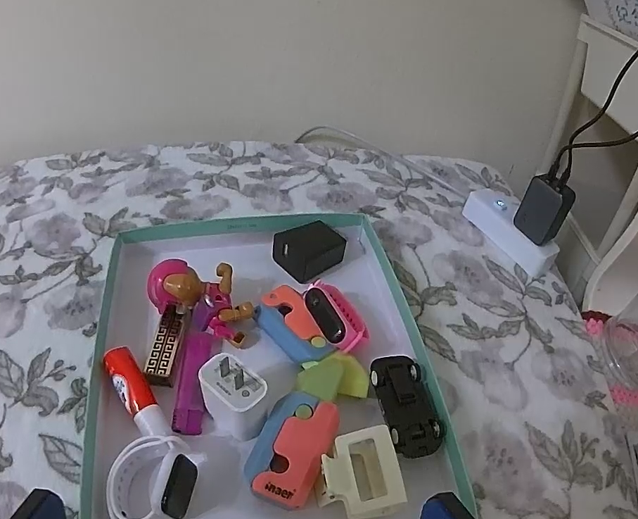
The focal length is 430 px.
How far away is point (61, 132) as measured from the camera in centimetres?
55.4

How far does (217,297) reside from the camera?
315 mm

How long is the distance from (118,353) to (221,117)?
0.408 m

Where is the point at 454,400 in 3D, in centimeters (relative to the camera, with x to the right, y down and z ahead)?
(10.7, 10.1, 30.9)

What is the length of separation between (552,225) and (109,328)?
1.414 feet

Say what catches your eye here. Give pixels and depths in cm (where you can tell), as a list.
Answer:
- cream hair clip (362,477): 23.6 cm
- black adapter (541,209): 41.2 cm
- black cube (307,251): 36.9 cm
- white charger plug (232,392): 24.3 cm
- black toy car (408,406): 27.2 cm
- white smartwatch (155,491)

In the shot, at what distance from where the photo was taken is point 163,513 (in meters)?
0.196

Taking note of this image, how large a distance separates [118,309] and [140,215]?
5.50 inches

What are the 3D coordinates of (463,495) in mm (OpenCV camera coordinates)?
(100, 143, 239)

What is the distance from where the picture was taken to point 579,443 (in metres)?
0.292

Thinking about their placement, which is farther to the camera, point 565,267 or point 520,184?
point 520,184

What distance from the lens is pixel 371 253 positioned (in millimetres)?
407

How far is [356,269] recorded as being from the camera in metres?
0.400

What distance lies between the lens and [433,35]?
0.522 metres

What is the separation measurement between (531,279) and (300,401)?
12.17 inches

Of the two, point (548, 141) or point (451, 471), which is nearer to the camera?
point (451, 471)

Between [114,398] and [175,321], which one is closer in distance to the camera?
[114,398]

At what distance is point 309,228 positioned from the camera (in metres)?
0.393
